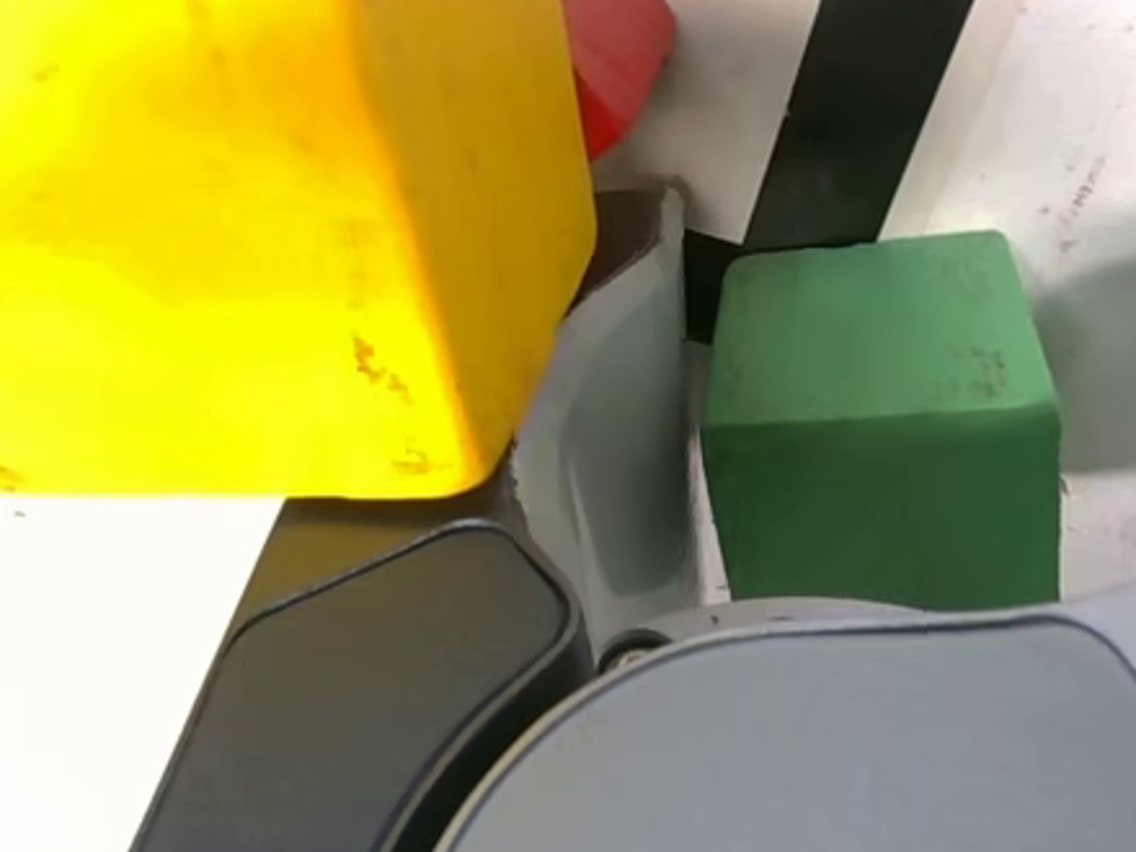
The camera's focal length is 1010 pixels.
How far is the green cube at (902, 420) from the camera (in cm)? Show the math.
Actual size ≈ 3.9 cm
Endpoints: (700, 420), (1057, 420)
Apparent size = 1057 - 700 = 357 px
Depth = focal length × actual size / apparent size = 1010 × 3.9 / 357 = 11.0 cm
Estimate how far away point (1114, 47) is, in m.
0.126
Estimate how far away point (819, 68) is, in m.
0.132
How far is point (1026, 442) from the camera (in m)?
0.108
